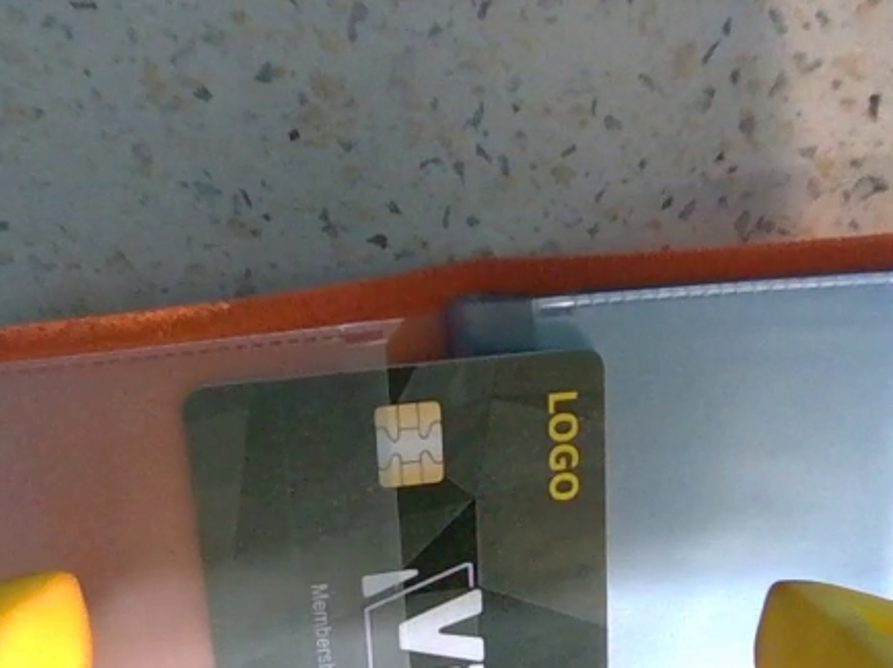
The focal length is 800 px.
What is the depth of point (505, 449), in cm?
10.2
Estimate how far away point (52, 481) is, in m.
0.098
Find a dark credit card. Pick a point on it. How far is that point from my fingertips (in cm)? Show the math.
Where the fingertips would meet: pixel (420, 621), depth ≈ 9.3 cm
Dark credit card: pixel (402, 518), depth ≈ 10.2 cm
Forward = object depth − fingertip depth = 10.2 − 9.3 = 0.9 cm
Right of the fingertips ≈ -0.2 cm
Down from the fingertips ≈ -1.0 cm
Total distance = √(forward² + right² + down²) = √(0.9² + (-0.2)² + (-1.0)²) = 1.4 cm
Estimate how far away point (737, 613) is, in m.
0.115
